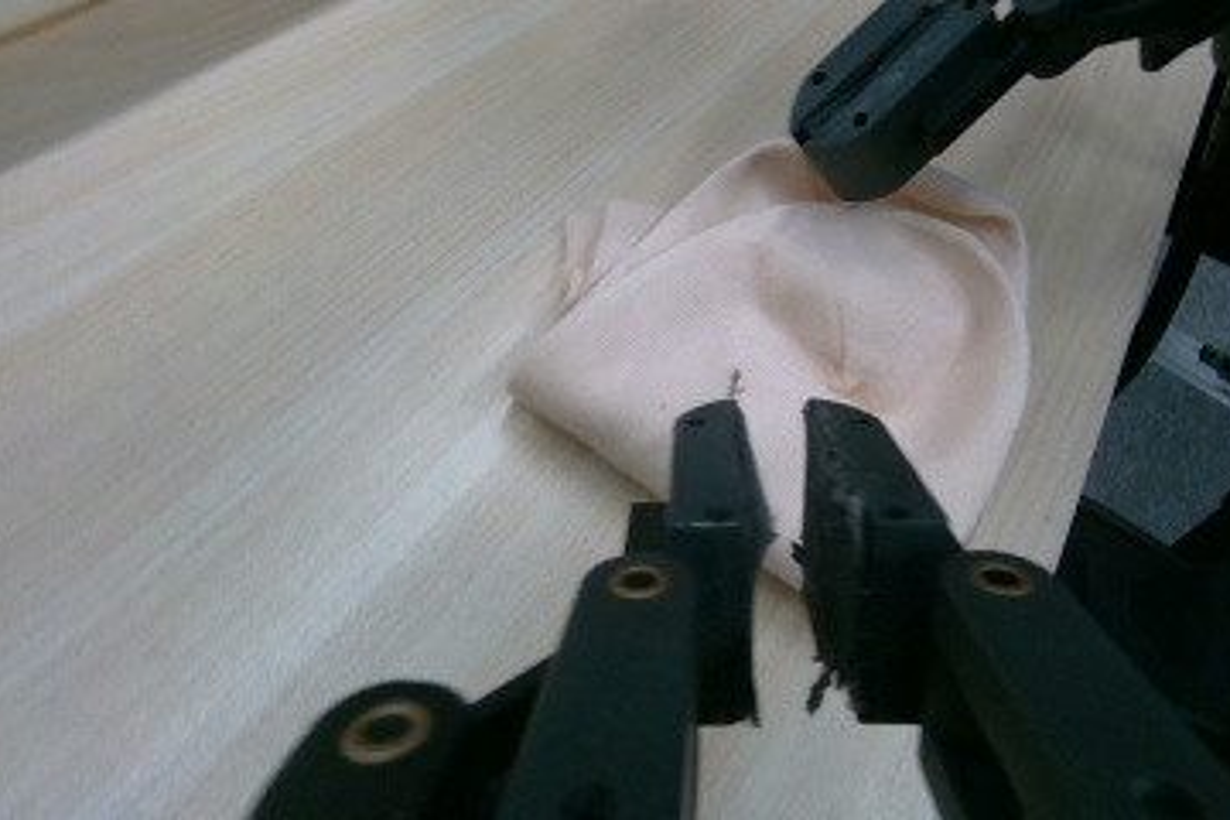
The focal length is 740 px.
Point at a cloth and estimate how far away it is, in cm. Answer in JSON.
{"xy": [767, 288], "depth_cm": 15.6}
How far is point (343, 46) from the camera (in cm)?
18.8
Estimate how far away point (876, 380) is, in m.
0.154
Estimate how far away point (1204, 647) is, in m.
0.251
